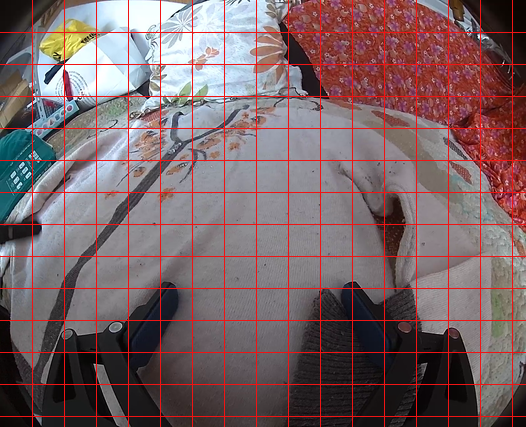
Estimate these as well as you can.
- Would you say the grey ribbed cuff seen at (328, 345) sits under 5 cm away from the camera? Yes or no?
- No.
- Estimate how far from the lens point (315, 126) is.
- Approximately 23.6 cm.
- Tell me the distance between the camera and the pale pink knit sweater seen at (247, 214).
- Approximately 14.7 cm.
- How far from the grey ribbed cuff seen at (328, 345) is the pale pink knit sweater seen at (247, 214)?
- Approximately 10.3 cm.
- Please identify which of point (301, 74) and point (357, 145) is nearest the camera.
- Point (357, 145).
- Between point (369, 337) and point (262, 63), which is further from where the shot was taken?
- Point (262, 63).
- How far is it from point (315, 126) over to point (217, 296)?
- Approximately 23.5 cm.
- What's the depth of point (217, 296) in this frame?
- Approximately 10.7 cm.
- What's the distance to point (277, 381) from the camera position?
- Approximately 7.5 cm.
